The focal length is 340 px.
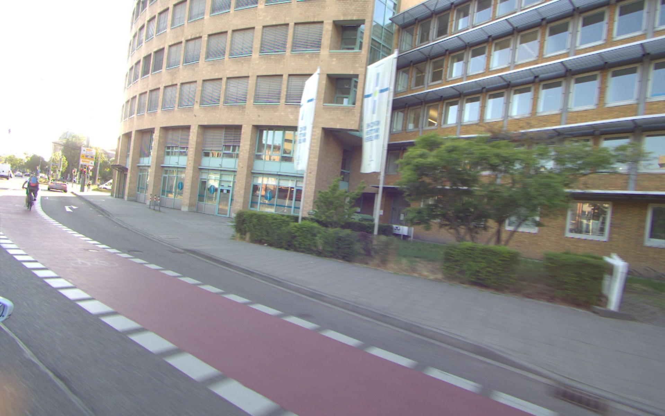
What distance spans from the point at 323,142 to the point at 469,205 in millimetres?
15473

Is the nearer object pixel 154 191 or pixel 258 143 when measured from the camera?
pixel 258 143

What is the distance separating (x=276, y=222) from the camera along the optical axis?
11949mm

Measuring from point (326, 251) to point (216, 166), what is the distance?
19710 mm

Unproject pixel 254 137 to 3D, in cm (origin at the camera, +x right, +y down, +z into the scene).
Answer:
(-588, -570, 2533)

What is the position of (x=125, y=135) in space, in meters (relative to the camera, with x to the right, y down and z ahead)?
(-23.18, -8.78, 37.96)

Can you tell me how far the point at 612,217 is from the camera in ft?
52.4

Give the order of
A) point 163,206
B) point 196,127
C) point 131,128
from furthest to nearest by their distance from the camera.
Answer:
point 131,128
point 163,206
point 196,127

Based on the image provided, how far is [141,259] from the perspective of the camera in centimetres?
811

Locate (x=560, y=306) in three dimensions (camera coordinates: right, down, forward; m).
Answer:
(4.94, 1.87, 7.46)

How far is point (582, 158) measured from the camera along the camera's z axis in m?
10.2

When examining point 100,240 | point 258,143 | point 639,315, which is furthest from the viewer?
point 258,143

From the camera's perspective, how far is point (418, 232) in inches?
955

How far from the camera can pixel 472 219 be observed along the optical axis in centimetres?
1102

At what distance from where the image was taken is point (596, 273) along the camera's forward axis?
23.8 feet

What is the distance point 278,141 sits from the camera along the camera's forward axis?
1140 inches

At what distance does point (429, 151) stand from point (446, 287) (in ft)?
10.7

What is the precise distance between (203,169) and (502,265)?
24826 mm

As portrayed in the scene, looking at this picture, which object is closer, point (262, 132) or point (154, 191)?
point (262, 132)

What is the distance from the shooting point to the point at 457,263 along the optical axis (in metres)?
8.59

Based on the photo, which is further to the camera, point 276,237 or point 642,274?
point 642,274

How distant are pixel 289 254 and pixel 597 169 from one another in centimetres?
873

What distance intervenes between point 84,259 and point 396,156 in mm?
23335
